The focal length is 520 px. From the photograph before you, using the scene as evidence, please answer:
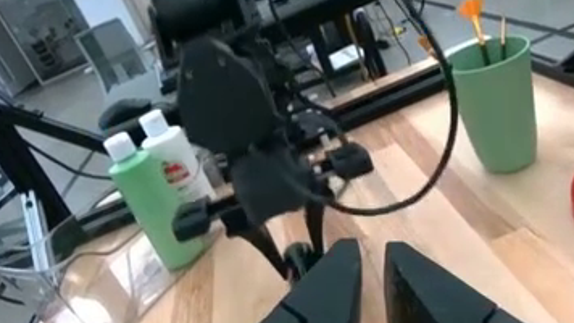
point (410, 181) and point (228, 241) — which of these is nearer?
point (410, 181)

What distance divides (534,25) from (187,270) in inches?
133.68

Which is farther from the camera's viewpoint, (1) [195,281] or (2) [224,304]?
(1) [195,281]

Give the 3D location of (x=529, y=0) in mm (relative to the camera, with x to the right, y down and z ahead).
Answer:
(1829, -1209, 3825)

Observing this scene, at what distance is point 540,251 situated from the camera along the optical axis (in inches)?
16.28

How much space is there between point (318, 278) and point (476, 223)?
0.43 metres

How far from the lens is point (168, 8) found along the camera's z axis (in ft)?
1.34

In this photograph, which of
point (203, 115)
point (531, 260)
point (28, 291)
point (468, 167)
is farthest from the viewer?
point (28, 291)

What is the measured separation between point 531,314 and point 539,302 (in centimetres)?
1.2

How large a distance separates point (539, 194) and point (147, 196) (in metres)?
0.41

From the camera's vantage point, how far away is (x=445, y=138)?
2.155 feet

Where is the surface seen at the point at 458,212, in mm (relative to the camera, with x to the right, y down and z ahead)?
(171, 51, 507)

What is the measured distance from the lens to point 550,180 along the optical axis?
491 mm

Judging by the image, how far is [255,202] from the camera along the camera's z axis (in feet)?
1.27

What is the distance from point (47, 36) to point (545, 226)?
5259 millimetres

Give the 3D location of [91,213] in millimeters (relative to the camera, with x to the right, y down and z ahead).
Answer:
(-318, 86, 877)

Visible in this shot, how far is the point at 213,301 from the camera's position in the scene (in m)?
0.54

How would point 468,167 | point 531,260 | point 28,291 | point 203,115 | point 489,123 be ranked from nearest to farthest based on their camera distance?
point 203,115 → point 531,260 → point 489,123 → point 468,167 → point 28,291

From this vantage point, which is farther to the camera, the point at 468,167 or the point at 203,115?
the point at 468,167

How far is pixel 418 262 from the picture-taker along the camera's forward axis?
0.09 meters

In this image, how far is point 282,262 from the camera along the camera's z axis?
0.49 m

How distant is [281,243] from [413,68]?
1.469 feet

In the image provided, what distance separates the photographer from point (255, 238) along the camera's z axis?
0.47 metres
